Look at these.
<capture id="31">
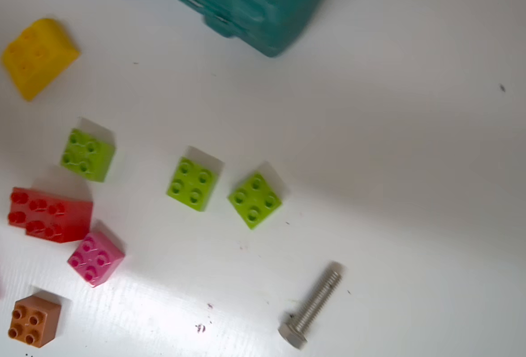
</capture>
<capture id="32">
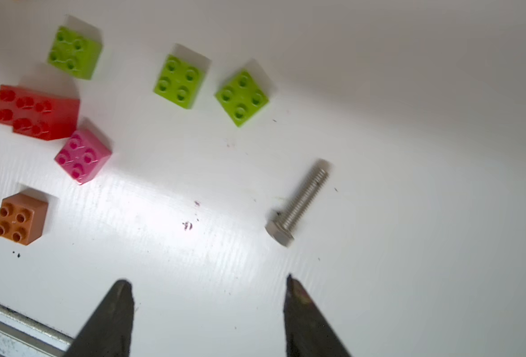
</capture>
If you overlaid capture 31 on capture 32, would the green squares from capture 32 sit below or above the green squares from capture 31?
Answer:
Above
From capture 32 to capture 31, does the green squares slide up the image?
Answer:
No
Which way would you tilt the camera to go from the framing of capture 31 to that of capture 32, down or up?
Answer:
Down
